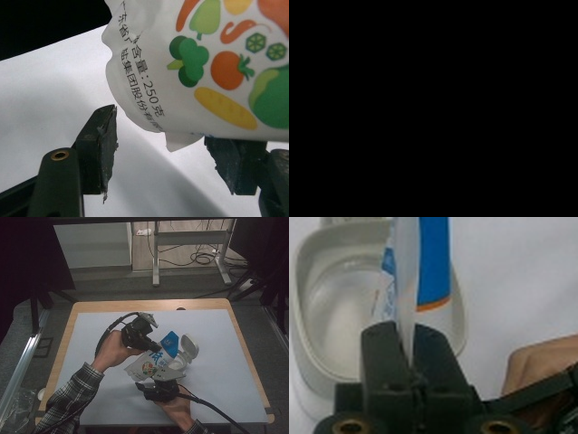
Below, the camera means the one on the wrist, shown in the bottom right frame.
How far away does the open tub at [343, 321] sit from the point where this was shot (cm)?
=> 23.6 cm or so.
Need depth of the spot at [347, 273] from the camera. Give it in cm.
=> Looks like 22.1 cm.
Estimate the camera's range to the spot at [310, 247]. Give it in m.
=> Somewhere near 0.195 m.
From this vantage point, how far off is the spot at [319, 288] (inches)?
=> It's 8.2 in away.
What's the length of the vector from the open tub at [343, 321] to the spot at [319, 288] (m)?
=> Approximately 0.032 m.
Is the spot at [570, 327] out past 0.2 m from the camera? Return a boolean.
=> True
